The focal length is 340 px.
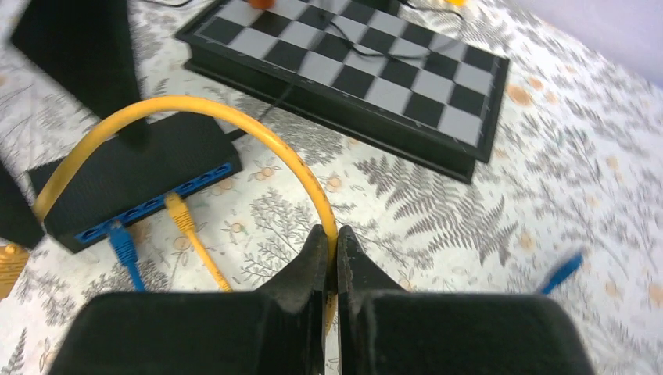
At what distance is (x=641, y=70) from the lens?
448 millimetres

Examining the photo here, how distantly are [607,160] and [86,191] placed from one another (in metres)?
0.49

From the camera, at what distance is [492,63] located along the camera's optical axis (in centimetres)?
36.1

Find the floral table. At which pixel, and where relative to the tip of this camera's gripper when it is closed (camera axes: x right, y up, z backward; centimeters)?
[468, 235], offset (11.8, -2.0, -14.6)

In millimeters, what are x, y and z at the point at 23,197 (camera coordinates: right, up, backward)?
(-103, -2, -110)

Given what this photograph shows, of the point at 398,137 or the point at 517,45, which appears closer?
the point at 398,137

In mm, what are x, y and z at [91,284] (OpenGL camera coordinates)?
(-173, -66, -237)

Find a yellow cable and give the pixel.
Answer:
[257, 133]

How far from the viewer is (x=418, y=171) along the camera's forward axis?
32.3cm

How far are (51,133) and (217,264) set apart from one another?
19.6 cm

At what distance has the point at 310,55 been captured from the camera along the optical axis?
0.33 metres

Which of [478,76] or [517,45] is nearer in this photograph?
[478,76]

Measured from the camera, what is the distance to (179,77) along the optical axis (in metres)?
0.34

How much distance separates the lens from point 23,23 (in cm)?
15.3

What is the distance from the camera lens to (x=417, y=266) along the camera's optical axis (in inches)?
10.84

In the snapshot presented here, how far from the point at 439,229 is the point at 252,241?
0.518ft

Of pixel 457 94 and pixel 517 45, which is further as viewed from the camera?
pixel 517 45

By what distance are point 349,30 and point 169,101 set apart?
0.930ft

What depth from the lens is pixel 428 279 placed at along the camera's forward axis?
270mm
